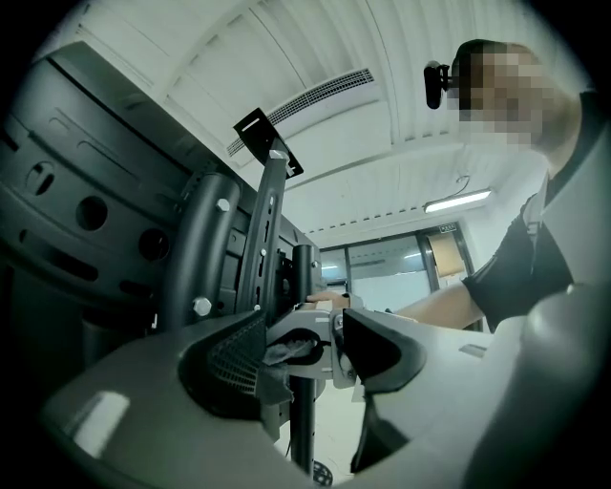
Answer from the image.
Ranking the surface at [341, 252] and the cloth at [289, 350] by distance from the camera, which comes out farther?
Probably the surface at [341, 252].
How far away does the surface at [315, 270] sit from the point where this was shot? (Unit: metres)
Roughly 0.306 metres from the viewpoint.
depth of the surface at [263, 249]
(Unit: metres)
It's about 0.243 metres away.
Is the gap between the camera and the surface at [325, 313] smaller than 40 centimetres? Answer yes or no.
yes
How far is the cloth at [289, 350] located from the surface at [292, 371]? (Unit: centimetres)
About 3.2 centimetres, straight-line.
